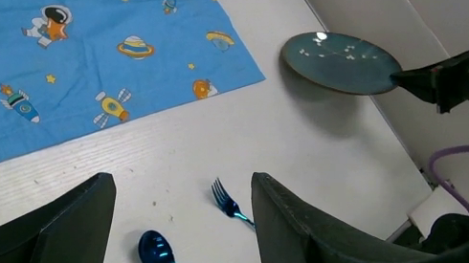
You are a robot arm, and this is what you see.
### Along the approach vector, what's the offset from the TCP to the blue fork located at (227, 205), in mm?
153 mm

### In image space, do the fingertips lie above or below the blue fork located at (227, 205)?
Above

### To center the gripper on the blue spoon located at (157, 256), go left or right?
Left

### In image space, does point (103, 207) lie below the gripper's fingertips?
Yes

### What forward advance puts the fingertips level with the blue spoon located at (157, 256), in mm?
66 mm

